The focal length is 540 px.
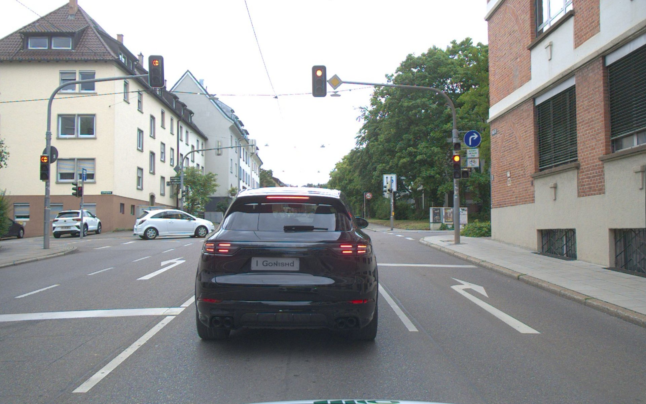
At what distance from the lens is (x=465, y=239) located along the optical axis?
2085cm

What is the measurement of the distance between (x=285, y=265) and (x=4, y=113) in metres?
38.7

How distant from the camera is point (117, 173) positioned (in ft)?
123

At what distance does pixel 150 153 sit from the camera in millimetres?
44958

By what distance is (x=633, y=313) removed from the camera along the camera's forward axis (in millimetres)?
7460

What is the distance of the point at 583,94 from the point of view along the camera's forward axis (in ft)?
43.7

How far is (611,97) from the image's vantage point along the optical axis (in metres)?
12.3

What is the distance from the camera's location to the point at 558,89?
581 inches

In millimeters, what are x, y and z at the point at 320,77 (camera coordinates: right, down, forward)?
(-289, -4082, 19184)

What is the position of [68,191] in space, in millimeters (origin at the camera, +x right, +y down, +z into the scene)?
(-17553, -477, 36705)

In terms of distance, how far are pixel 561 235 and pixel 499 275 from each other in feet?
12.5

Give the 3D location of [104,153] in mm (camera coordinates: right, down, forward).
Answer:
(-15231, -2964, 36948)

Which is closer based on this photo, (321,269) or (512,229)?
(321,269)

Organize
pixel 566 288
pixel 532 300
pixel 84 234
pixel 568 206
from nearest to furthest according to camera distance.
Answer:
pixel 532 300
pixel 566 288
pixel 568 206
pixel 84 234

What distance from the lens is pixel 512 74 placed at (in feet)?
58.9

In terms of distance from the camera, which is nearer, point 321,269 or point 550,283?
point 321,269

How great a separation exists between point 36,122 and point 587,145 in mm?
35538

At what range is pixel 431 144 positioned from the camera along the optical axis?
137 ft

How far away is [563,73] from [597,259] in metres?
4.69

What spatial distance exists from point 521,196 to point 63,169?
31.1 m

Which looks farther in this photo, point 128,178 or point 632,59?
point 128,178

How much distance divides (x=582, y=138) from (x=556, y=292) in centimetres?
518

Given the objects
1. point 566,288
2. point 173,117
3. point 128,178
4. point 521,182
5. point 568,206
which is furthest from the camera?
point 173,117
